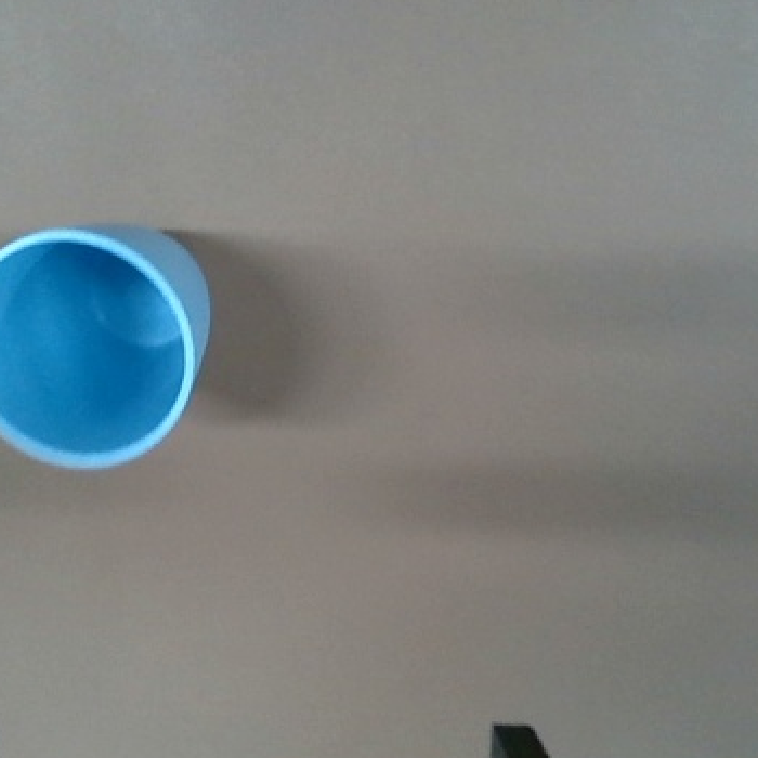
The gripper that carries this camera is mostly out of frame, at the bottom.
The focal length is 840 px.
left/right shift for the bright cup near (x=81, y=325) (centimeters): 8.3 to the left
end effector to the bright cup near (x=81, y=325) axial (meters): 0.206
